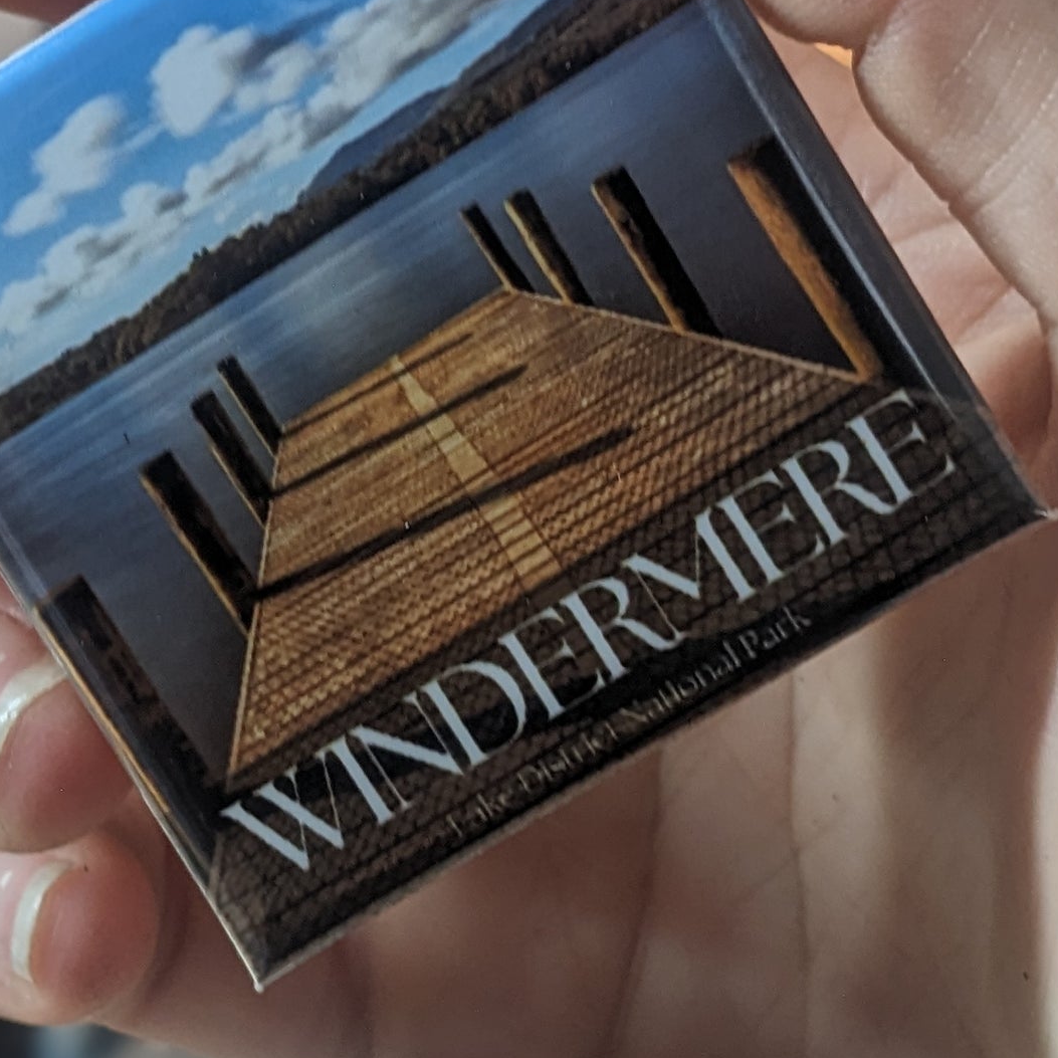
the printed photograph on magnet at (408, 349) z distance from camera: 161 mm
